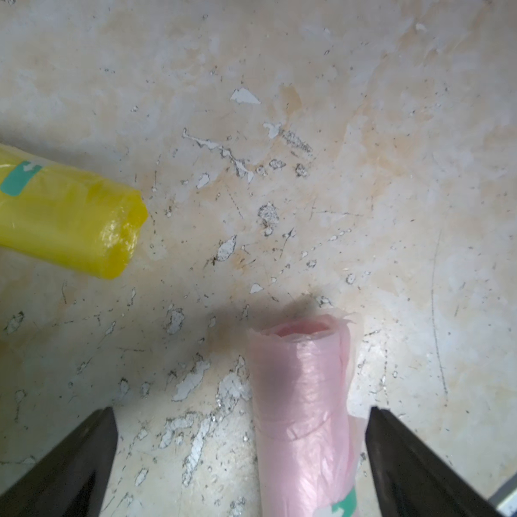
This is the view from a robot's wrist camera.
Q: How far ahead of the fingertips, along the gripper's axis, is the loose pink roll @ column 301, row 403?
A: 0.031 meters
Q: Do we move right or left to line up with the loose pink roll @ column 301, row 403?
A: right
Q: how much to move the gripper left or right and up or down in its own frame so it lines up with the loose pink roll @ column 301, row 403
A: right 0.026 meters and down 0.030 meters
